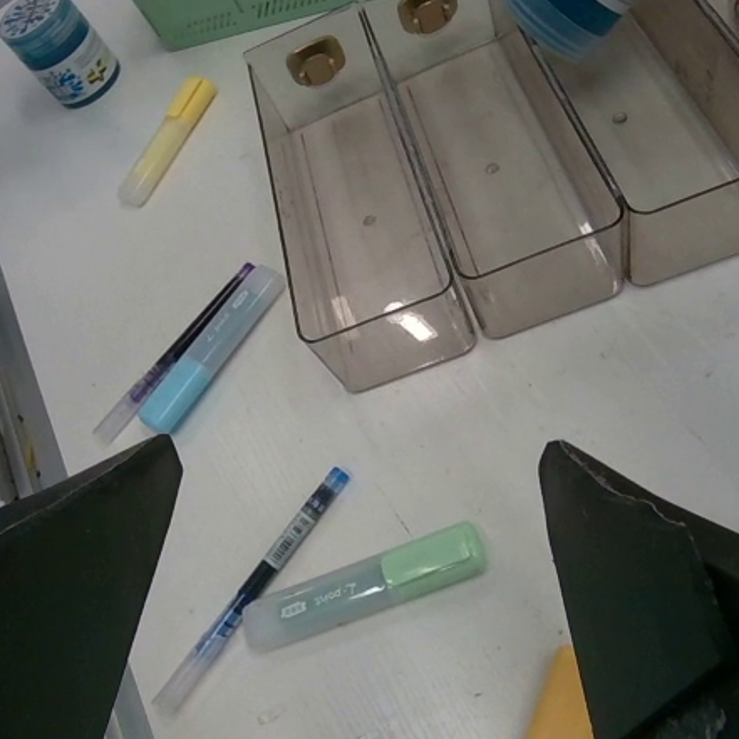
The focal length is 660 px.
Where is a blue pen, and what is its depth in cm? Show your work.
Pixel: (181, 682)
Edges: (161, 710), (344, 471)
Size in pixels = sqrt((344 - 161)^2 + (710 - 471)^2) = 301 px
True size ≈ 14.5 cm
Depth = focal length * true size / size in pixels = 660 * 14.5 / 301 = 31.8 cm
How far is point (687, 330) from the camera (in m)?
0.315
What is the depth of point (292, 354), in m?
0.382
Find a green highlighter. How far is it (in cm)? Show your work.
Pixel: (446, 557)
Edges: (246, 633), (481, 544)
Size in pixels = sqrt((481 - 246)^2 + (633 - 544)^2) = 251 px
True size ≈ 12.0 cm
Depth = focal length * true size / size in pixels = 660 * 12.0 / 251 = 31.6 cm
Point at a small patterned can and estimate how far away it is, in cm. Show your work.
Pixel: (44, 29)
Edges: (33, 71), (88, 22)
Size in pixels = sqrt((88 - 33)^2 + (71 - 22)^2) = 74 px
True size ≈ 6.1 cm
Depth = focal length * true size / size in pixels = 660 * 6.1 / 74 = 54.4 cm
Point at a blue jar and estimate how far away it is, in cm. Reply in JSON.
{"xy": [565, 9], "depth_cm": 33.3}
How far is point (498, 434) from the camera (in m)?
0.322
